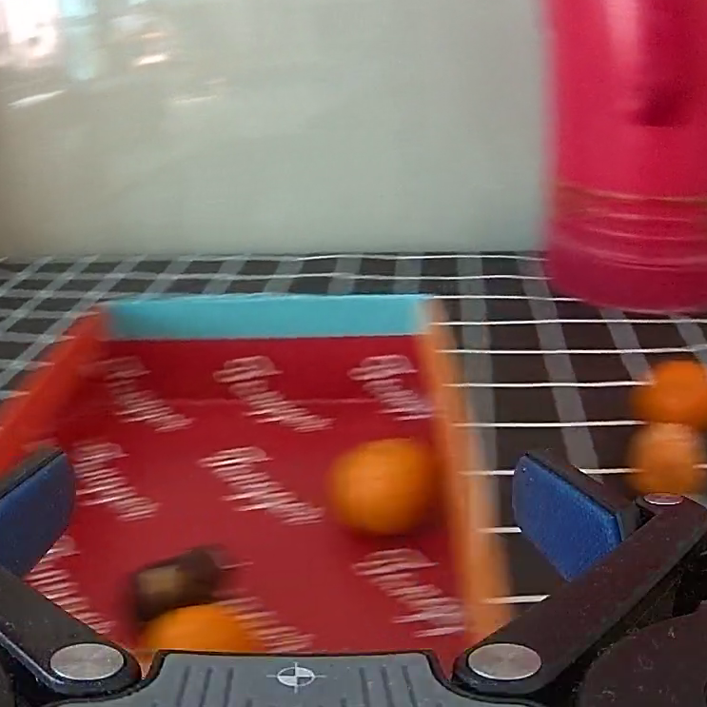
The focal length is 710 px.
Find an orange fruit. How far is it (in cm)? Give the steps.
Position in the image: (383, 481)
Edges: (328, 487), (436, 487)
Size in pixels = 436 - 328 = 108 px
True size: about 4.0 cm
Depth = focal length * true size / size in pixels = 710 * 4.0 / 108 = 26.3 cm
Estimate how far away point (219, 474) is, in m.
0.306
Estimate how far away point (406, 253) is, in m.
0.564
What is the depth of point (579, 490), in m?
0.109
